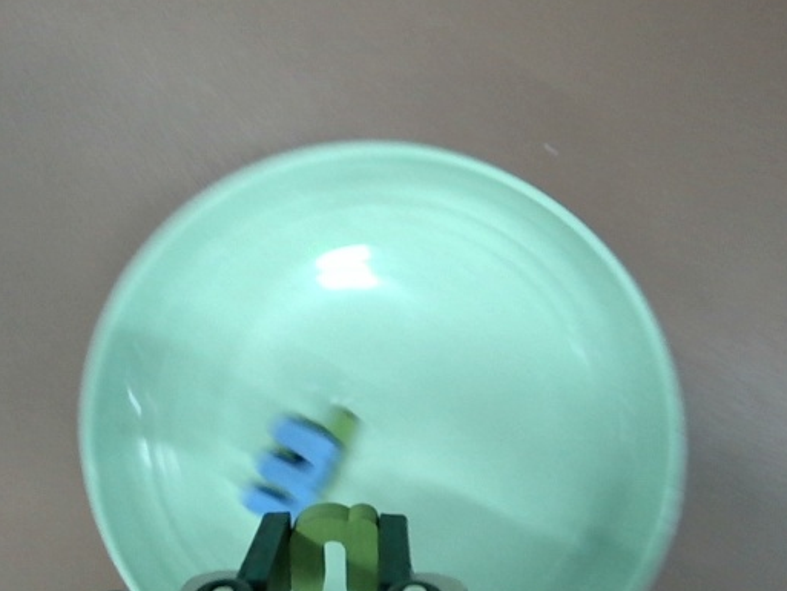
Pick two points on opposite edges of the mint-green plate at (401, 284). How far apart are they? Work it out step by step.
True size: about 19.3 cm
Edges: (88, 364), (679, 400)
Apparent size = sqrt((679 - 88)^2 + (400 - 364)^2) = 592 px
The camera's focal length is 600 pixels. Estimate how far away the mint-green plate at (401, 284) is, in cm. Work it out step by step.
Depth = focal length * true size / apparent size = 600 * 19.3 / 592 = 19.6 cm
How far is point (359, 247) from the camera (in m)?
0.209
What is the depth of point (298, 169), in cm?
19.2
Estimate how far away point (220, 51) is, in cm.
21.2
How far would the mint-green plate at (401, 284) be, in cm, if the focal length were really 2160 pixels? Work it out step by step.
Depth = focal length * true size / apparent size = 2160 * 19.3 / 592 = 70.4 cm
